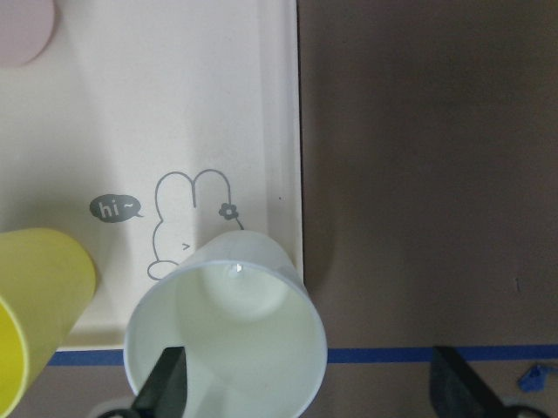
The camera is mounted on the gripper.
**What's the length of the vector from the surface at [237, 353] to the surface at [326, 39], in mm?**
Around 168 millimeters.

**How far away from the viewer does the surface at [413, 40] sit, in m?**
0.209 meters from the camera.

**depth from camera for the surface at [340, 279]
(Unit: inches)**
Around 9.3 inches.

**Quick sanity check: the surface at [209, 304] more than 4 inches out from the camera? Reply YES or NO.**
YES

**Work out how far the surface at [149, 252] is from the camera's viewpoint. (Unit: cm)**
23.1 centimeters, roughly.

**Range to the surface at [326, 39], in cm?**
20.9 centimeters.

